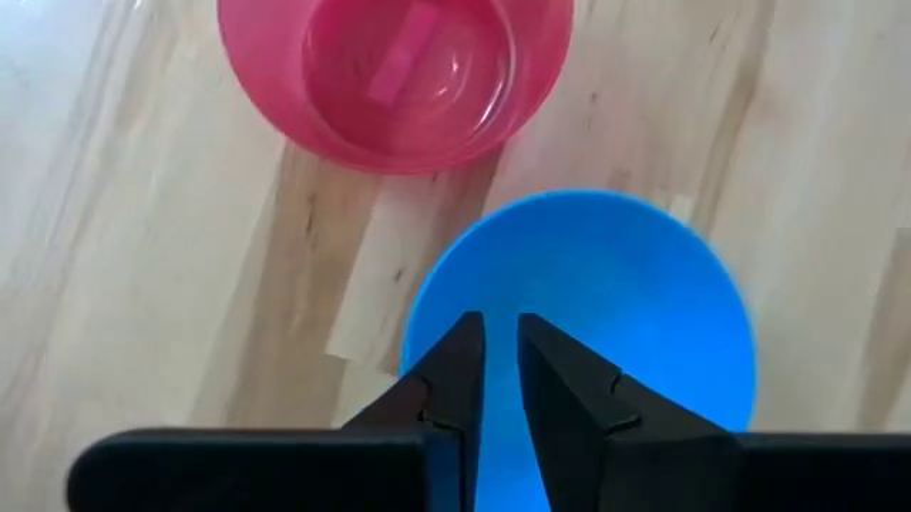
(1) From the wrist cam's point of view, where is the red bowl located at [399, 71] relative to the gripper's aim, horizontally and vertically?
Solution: left 0.036m and up 0.064m
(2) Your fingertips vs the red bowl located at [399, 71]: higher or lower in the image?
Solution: lower
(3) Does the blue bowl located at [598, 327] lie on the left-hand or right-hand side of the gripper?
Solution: right
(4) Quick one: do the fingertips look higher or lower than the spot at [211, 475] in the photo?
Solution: higher
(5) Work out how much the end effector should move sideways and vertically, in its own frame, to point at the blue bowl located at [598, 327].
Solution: right 0.048m and down 0.038m
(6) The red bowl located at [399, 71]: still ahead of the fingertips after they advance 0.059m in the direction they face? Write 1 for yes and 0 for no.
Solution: 1
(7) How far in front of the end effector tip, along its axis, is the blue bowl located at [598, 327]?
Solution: 0.077m
